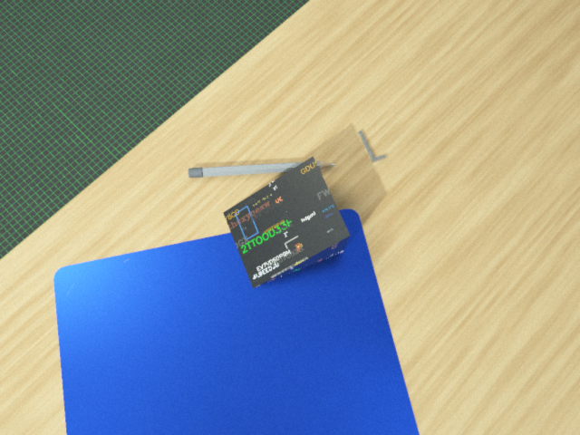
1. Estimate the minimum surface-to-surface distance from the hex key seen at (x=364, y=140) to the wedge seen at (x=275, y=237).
Approximately 0.06 m
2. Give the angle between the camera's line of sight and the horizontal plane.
Approximately 72 degrees
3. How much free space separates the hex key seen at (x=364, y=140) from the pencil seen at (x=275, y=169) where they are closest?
Approximately 0.03 m
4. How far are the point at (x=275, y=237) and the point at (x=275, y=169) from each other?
Approximately 0.07 m
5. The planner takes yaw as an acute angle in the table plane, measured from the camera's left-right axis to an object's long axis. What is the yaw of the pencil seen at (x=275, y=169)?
Approximately 4 degrees
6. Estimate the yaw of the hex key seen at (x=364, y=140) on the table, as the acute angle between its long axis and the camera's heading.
Approximately 24 degrees
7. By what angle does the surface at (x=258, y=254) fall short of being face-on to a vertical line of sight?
Approximately 31 degrees
